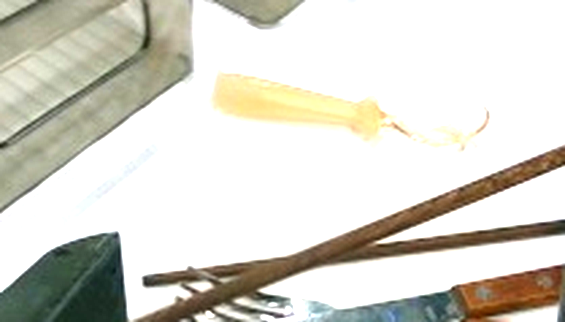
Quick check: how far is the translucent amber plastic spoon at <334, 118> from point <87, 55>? Just about 126 mm.
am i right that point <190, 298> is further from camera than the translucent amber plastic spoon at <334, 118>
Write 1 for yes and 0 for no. 0
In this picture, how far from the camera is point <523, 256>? Looks like 241 mm.
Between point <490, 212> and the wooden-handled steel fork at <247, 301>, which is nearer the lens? the wooden-handled steel fork at <247, 301>
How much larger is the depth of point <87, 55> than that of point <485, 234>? 55 mm more distance.
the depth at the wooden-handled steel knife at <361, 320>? Roughly 206 mm from the viewpoint.
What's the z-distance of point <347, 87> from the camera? 304 mm, roughly.
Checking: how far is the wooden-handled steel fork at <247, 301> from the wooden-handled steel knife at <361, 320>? Just about 42 mm.
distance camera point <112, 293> I'd estimate 90 mm.
